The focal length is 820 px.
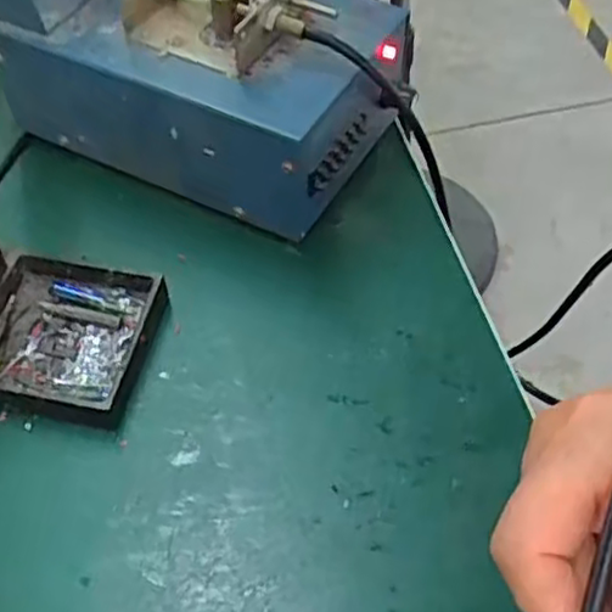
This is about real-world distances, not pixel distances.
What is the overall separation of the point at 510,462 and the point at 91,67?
10.55 inches

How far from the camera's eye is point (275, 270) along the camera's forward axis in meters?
0.41

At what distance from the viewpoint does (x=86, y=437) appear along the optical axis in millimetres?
345

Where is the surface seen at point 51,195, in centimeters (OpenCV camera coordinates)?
(-13.9, -6.0, 45.0)

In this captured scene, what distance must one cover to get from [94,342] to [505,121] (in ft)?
5.47

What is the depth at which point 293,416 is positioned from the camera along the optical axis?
13.79 inches

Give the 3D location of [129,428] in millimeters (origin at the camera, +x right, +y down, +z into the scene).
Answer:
(-75, 53, 347)

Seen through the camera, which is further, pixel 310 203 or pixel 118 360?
pixel 310 203

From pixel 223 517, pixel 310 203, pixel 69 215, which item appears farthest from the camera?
pixel 69 215

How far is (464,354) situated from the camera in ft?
1.21

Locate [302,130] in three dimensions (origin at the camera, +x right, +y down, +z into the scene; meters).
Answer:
(-0.002, -0.077, 0.364)

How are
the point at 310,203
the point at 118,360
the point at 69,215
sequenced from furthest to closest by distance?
the point at 69,215
the point at 310,203
the point at 118,360

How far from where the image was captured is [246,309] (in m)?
0.39

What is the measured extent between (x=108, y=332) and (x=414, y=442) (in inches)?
5.68

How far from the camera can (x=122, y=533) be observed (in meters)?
0.32

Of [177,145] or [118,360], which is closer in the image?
[118,360]

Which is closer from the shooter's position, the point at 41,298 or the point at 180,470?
the point at 180,470

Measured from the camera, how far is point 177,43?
406 millimetres

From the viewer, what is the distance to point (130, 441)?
13.51 inches

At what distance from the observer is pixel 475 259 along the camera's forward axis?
1470mm

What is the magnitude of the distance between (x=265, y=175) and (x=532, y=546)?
0.23 meters

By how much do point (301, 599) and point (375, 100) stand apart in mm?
255

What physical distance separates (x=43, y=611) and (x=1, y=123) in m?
0.29
